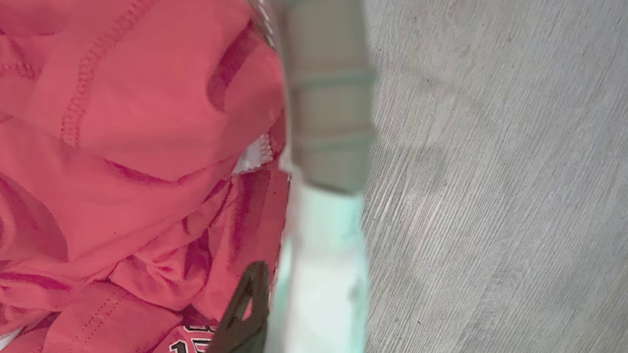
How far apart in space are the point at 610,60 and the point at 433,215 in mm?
204

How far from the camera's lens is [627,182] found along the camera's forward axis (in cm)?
38.9

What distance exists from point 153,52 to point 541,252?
1.384 ft

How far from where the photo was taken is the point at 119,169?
5.29 inches

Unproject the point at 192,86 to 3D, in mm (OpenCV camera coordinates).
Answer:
(-38, -28, 115)

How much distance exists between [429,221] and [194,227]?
28.3cm

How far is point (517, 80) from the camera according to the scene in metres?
0.354

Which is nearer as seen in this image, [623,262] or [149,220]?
[149,220]

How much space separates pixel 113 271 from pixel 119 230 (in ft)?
0.115

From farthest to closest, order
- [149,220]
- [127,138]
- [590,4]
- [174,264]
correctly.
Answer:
[590,4] → [174,264] → [149,220] → [127,138]

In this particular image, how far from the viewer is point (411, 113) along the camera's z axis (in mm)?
369

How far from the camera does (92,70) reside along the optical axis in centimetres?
10.8

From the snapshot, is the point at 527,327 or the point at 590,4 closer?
the point at 590,4

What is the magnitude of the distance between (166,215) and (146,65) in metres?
0.060

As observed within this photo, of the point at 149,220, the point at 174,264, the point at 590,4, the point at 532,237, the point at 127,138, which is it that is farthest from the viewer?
the point at 532,237

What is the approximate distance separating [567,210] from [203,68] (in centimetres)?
41.0

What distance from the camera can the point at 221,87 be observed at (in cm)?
12.5

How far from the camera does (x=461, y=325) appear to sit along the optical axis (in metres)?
0.402

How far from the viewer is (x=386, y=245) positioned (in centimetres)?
39.2

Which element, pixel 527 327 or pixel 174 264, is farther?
pixel 527 327

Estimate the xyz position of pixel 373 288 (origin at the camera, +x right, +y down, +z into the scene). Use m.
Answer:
(0.063, 0.120, 0.395)

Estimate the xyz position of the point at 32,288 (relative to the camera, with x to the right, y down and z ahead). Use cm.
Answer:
(-13.2, 5.2, 15.6)

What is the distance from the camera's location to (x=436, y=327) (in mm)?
400
